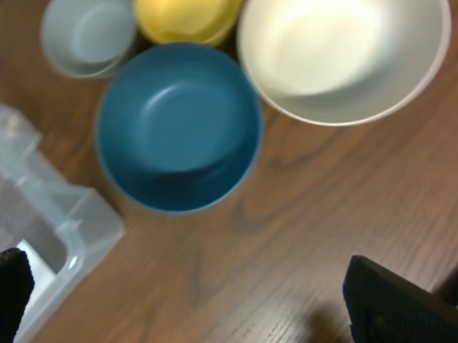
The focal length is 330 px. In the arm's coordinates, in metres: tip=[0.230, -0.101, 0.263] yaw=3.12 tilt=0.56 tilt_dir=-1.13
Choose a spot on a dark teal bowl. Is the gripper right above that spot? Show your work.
Dark teal bowl: pixel (180, 126)
Where the gripper would land: (251, 209)
Offset right in the picture ≈ -0.080 m
Offset up in the picture ≈ 0.094 m
Picture right, in the arm's axes = (cos(yaw), sin(yaw)) = (cos(3.12), sin(3.12)) = (-1.000, 0.022)
Picture up, in the arm's axes = (-sin(yaw), cos(yaw)) = (-0.022, -1.000)
Move = offset right · picture right + offset up · picture up = -0.080 · (-1.000, 0.022) + 0.094 · (-0.022, -1.000) = (0.078, -0.096) m
New position = tip + move = (0.230, -0.101) + (0.078, -0.096) = (0.308, -0.197) m
Length of the move = √(0.078² + (-0.096)²) = 0.124 m
Lined up (within 0.02 m)? 0.124 ≥ 0.02, so no
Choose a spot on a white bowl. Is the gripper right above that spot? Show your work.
White bowl: pixel (344, 39)
Where the gripper would land: (251, 209)
Offset right in the picture ≈ 0.098 m
Offset up in the picture ≈ 0.180 m
Picture right, in the arm's axes = (cos(yaw), sin(yaw)) = (cos(3.12), sin(3.12)) = (-1.000, 0.022)
Picture up, in the arm's axes = (-sin(yaw), cos(yaw)) = (-0.022, -1.000)
Move = offset right · picture right + offset up · picture up = 0.098 · (-1.000, 0.022) + 0.180 · (-0.022, -1.000) = (-0.102, -0.178) m
New position = tip + move = (0.230, -0.101) + (-0.102, -0.178) = (0.128, -0.279) m
Length of the move = √((-0.102)² + (-0.178)²) = 0.205 m
Lined up (within 0.02 m)? 0.205 ≥ 0.02, so no
